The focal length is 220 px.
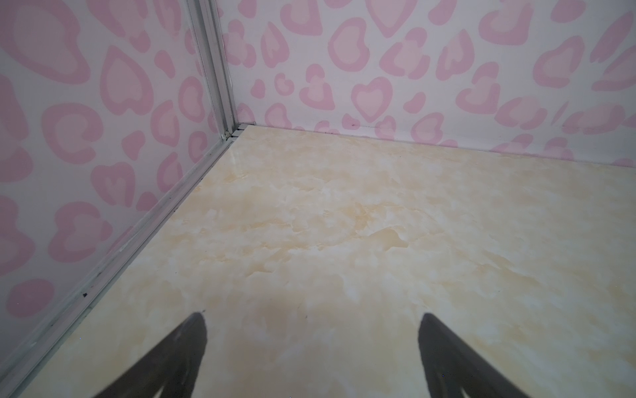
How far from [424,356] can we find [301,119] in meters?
0.435

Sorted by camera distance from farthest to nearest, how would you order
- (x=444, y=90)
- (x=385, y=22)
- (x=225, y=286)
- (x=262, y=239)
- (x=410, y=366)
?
1. (x=444, y=90)
2. (x=385, y=22)
3. (x=262, y=239)
4. (x=225, y=286)
5. (x=410, y=366)

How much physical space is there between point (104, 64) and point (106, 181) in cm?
12.7

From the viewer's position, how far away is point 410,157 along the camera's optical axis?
374 mm

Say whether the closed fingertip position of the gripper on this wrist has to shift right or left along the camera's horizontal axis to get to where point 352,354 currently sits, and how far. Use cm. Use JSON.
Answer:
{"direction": "right", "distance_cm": 3.3}

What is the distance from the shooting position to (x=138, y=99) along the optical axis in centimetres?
30.0

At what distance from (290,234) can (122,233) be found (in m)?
0.236

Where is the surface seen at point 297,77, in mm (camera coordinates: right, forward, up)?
(-26, 415, 210)

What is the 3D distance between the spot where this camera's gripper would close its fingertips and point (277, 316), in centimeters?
11.3

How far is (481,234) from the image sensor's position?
0.261m

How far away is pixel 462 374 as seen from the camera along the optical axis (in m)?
0.067

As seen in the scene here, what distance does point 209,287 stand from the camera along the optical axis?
8.33 inches

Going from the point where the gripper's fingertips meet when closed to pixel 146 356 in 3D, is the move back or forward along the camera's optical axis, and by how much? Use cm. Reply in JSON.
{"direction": "back", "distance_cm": 2.5}

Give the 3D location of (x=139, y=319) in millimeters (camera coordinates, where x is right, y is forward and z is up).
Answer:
(-147, 191, -98)

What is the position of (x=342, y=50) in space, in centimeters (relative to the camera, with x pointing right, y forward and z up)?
(5.3, 37.6, 23.3)

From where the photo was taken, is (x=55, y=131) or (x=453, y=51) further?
(x=453, y=51)

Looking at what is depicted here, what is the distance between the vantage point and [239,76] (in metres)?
0.436

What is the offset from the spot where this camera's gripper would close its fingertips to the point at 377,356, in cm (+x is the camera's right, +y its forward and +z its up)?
(5.2, 8.0, -6.5)

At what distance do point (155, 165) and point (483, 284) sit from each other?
0.442 metres

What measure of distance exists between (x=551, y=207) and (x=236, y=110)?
0.547 m

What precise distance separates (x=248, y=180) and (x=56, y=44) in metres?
0.221

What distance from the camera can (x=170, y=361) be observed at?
0.072 metres

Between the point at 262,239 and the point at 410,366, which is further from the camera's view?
the point at 262,239

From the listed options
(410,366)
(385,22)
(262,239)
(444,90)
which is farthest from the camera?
(444,90)

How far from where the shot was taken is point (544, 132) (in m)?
0.388

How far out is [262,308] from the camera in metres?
0.199

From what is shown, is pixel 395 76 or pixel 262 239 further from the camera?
pixel 395 76
